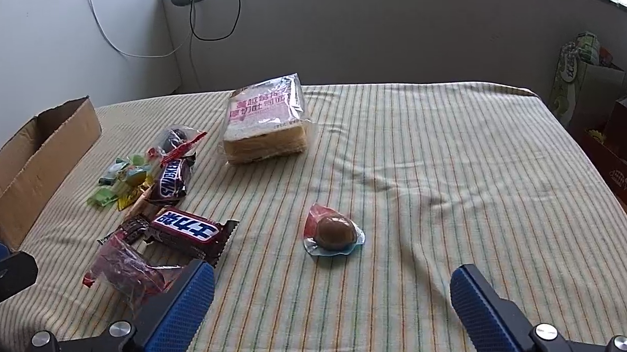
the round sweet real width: 2.7cm
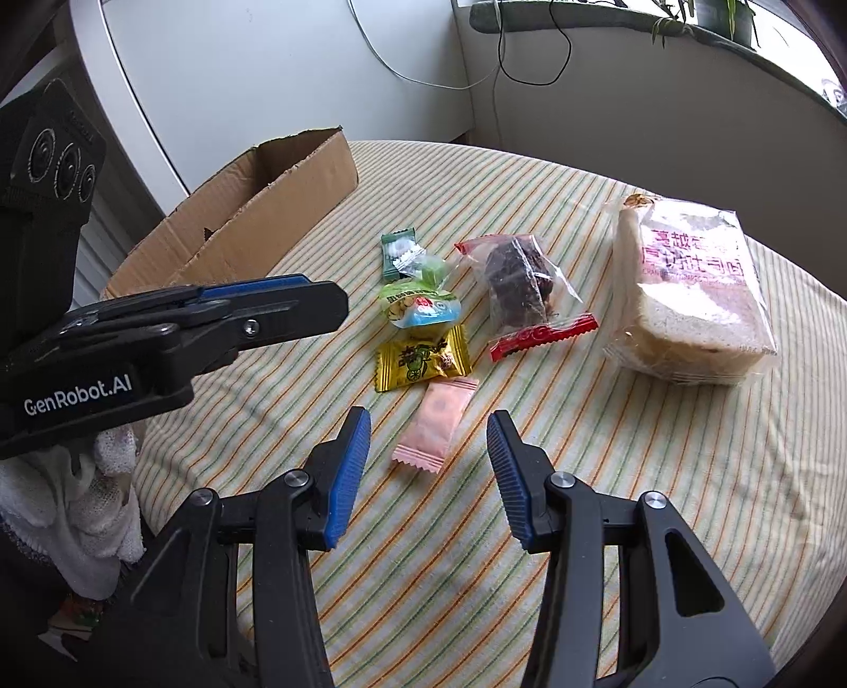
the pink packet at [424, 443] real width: 1.8cm
